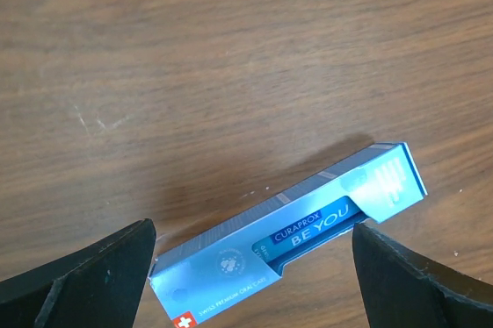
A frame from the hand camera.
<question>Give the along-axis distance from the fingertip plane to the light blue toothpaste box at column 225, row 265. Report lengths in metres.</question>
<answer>about 0.005 m</answer>
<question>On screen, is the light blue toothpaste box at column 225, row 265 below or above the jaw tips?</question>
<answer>below</answer>
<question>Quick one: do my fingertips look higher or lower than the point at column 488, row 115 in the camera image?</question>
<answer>lower</answer>
